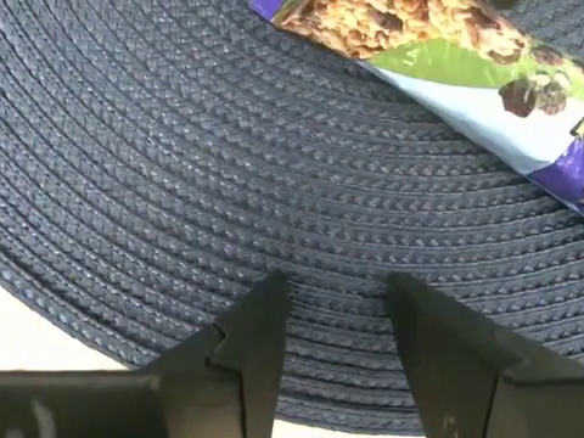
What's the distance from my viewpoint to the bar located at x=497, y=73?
~88 millimeters
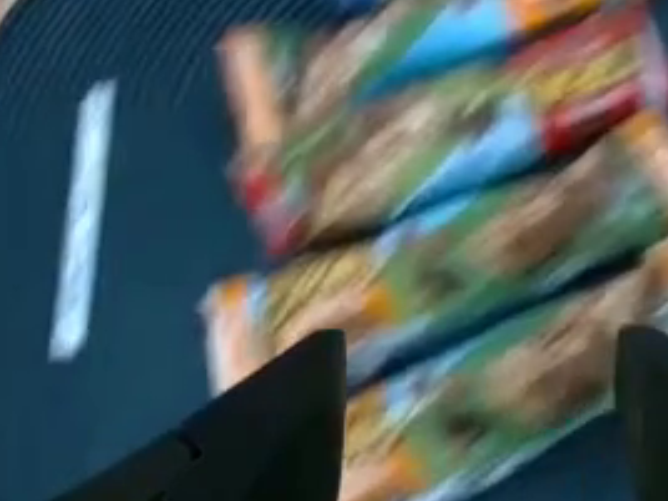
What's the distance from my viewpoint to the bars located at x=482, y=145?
~217 millimeters
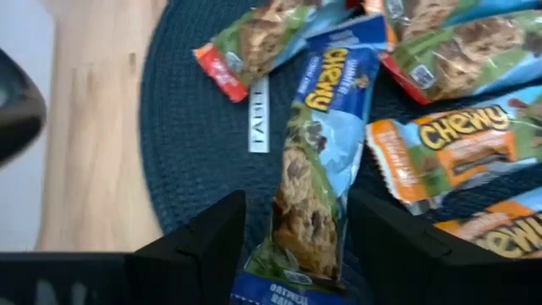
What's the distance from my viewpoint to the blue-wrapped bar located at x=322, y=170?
~111 millimeters
